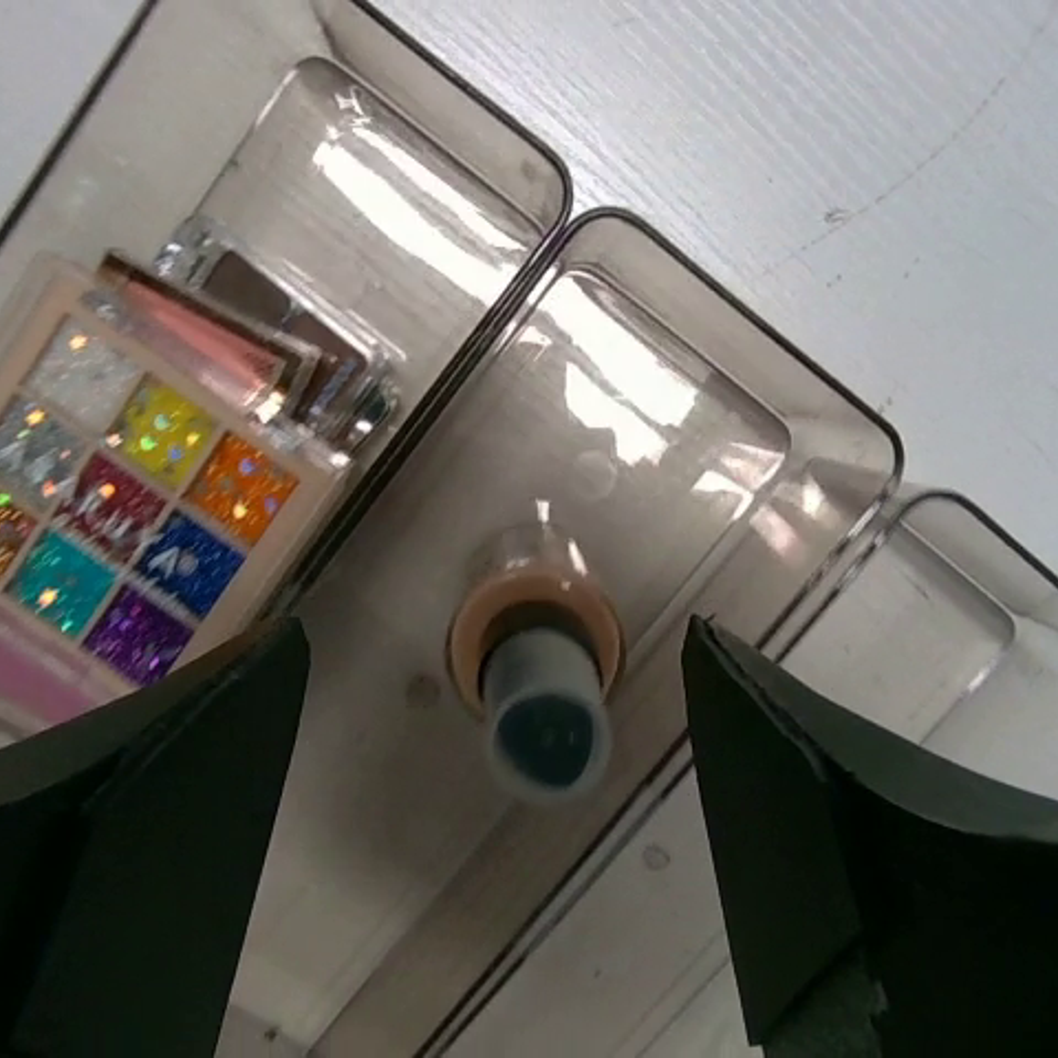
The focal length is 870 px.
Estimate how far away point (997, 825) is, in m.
0.064
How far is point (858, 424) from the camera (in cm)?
16.5
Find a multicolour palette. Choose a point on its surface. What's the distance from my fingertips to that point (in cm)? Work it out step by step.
Where the fingertips would meet: pixel (492, 638), depth ≈ 14.9 cm
Multicolour palette: pixel (115, 505), depth ≈ 17.0 cm
Forward = object depth − fingertip depth = 17.0 − 14.9 = 2.1 cm
Right of the fingertips ≈ -7.6 cm
Down from the fingertips ≈ -2.4 cm
Straight-line distance = √(forward² + right² + down²) = √(2.1² + (-7.6)² + (-2.4)²) = 8.2 cm
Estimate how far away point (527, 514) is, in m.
0.220
